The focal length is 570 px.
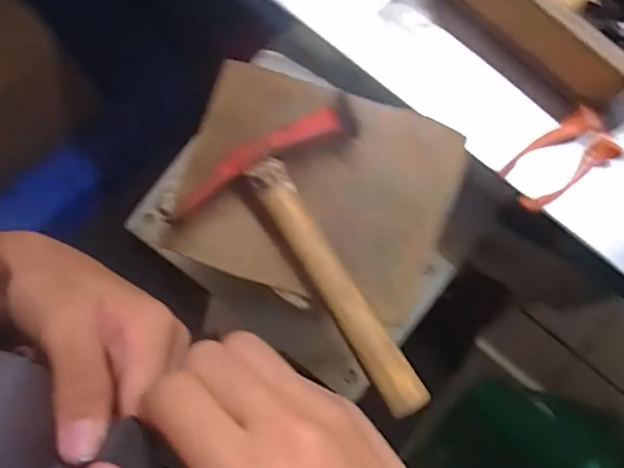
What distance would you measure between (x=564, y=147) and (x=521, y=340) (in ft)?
2.500

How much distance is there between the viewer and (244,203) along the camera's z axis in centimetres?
39.3

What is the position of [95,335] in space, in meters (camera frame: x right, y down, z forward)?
(-0.091, 0.043, 0.238)

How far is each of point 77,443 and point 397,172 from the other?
27.3cm

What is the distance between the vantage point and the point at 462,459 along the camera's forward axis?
1142mm

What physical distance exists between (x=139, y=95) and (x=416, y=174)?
55.7cm

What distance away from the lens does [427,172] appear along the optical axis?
0.400m

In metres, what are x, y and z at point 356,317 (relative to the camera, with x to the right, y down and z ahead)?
(0.029, 0.056, 0.377)

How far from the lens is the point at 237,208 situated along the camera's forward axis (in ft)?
1.298

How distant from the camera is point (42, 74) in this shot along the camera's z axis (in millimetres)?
745

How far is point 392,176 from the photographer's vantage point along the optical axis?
1.325 ft

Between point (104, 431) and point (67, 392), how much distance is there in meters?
0.021

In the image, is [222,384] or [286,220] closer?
[222,384]

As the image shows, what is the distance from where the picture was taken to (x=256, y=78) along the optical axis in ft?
1.362

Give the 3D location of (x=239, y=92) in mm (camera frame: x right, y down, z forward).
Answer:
(-53, -103, 412)

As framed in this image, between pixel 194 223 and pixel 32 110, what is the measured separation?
1.700 ft

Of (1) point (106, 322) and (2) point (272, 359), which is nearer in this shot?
(2) point (272, 359)

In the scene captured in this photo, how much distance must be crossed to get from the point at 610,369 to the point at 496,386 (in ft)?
0.738

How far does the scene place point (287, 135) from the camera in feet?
1.253

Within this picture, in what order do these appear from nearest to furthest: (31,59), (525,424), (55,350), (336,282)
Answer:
(55,350) → (336,282) → (31,59) → (525,424)

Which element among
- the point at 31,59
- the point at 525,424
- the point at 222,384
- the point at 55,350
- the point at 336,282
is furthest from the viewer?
the point at 525,424

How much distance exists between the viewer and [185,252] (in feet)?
1.334

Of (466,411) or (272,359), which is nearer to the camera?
(272,359)
